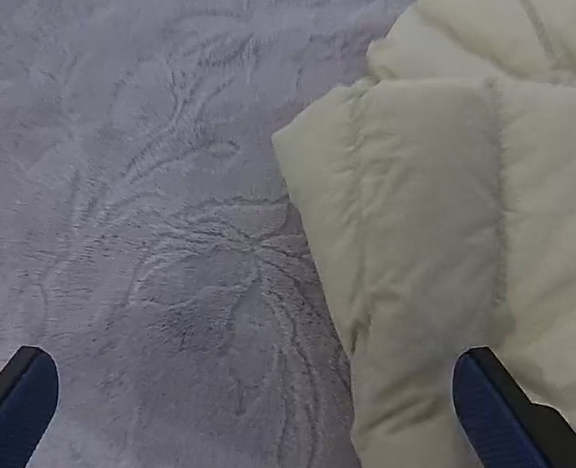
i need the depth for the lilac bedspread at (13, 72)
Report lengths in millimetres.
about 191 millimetres

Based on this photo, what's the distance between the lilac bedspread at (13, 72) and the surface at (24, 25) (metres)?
about 0.031 metres

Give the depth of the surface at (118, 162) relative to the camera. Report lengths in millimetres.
about 171 millimetres

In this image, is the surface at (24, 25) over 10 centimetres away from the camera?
yes

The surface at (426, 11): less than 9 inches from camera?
yes

